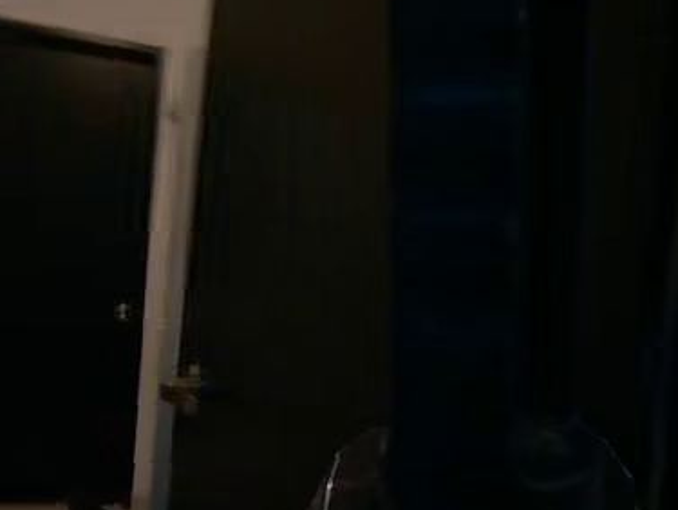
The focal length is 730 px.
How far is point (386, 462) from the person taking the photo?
70mm

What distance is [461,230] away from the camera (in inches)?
2.48

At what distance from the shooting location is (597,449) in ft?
0.224

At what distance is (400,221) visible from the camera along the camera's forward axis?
0.210 feet

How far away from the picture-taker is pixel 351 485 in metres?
0.080

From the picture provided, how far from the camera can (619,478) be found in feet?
0.236

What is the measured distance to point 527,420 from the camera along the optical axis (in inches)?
2.54

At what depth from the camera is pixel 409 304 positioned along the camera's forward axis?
64mm
